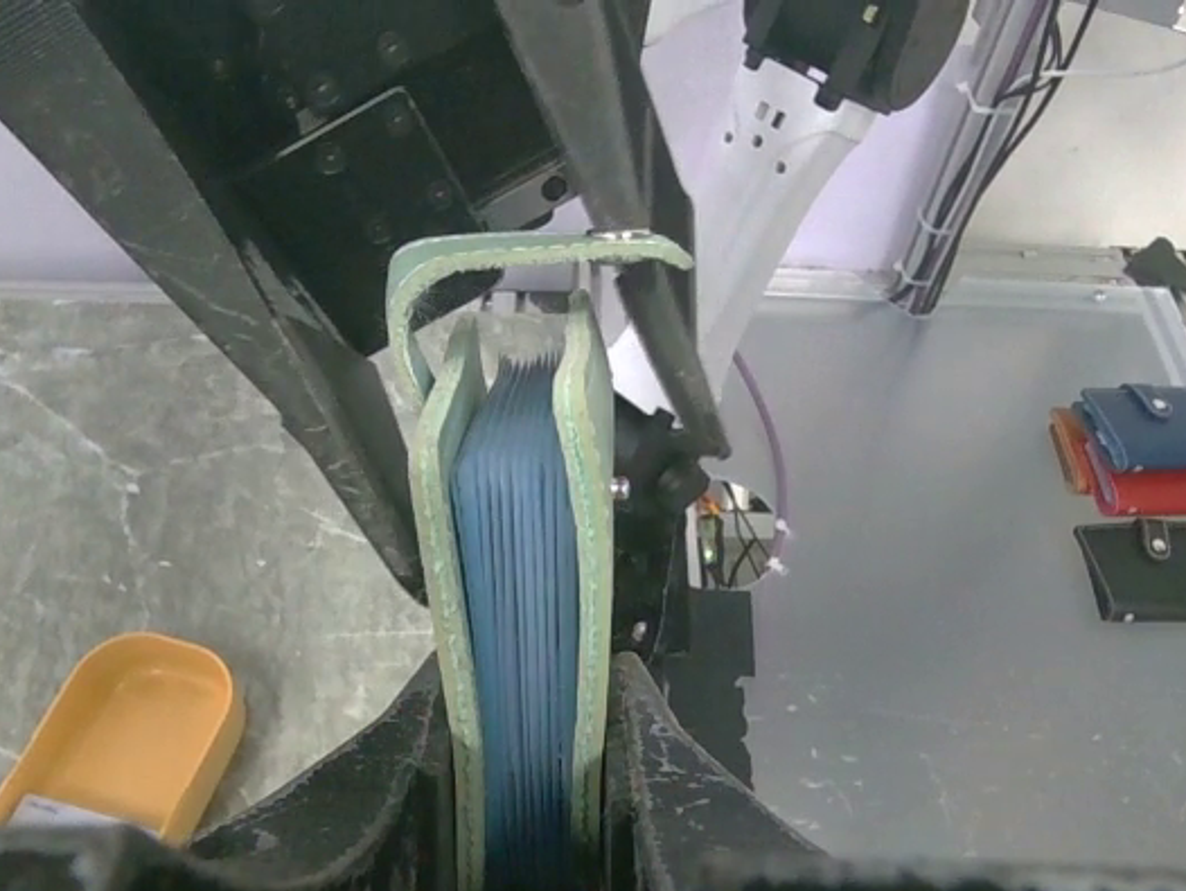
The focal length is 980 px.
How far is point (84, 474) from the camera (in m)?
0.720
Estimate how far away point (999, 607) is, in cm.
68.7
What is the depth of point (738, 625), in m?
0.666
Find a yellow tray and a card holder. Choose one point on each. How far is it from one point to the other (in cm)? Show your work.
Yellow tray: pixel (138, 734), depth ≈ 60.5 cm
Card holder: pixel (1160, 569), depth ≈ 69.6 cm
Difference in the image plane ≈ 69.9 cm
Depth difference = 69.6 - 60.5 = 9.1 cm
Straight-line distance = √(difference in the image plane² + depth difference²) = √(69.9² + 9.1²) = 70.5 cm
